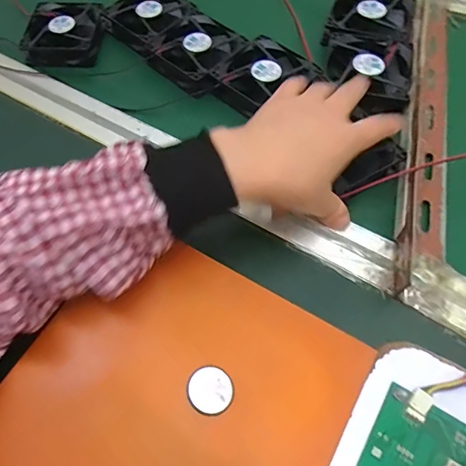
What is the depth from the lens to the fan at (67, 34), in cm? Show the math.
Edge pixels: (23, 35), (104, 34)
Physical span across the view ≈ 9.2 cm
Apparent span = √((104 − 23)² + (35 − 34)²) = 81 px
Focal length ≈ 430 px
Depth = focal length × physical span ÷ apparent span = 430 × 9.2 ÷ 81 = 48.8 cm
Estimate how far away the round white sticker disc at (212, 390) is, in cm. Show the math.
Edge pixels: (209, 365), (209, 416)
Physical span across the view ≈ 3.3 cm
Apparent span = 416 − 365 = 51 px
Depth = focal length × physical span ÷ apparent span = 430 × 3.3 ÷ 51 = 27.8 cm
